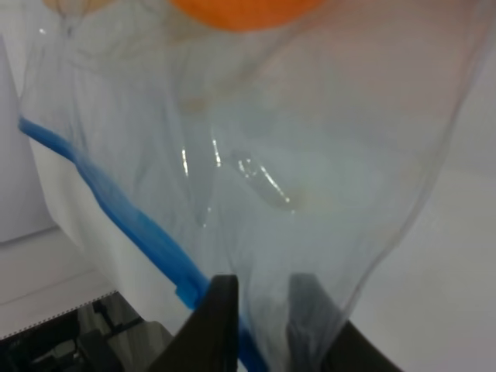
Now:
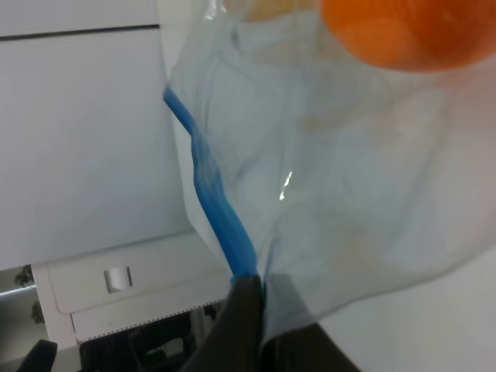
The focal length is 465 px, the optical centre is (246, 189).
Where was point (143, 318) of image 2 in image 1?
[17, 326]
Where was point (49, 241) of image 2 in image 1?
out of view
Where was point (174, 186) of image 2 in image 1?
[32, 181]
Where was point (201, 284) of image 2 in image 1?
[79, 282]
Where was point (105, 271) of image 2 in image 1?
out of view
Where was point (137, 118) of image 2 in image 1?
out of view
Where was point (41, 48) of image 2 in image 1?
out of view
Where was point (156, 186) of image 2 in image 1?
[10, 183]
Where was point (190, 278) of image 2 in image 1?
[66, 278]
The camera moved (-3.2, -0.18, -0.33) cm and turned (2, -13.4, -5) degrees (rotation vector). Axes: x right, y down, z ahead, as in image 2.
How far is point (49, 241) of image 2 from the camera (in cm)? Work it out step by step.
Match in image 1: out of view, so can't triangulate
Depth ≈ 80.1 cm
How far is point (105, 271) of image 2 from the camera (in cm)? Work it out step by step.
Match in image 1: out of view, so can't triangulate
Depth ≈ 103.5 cm
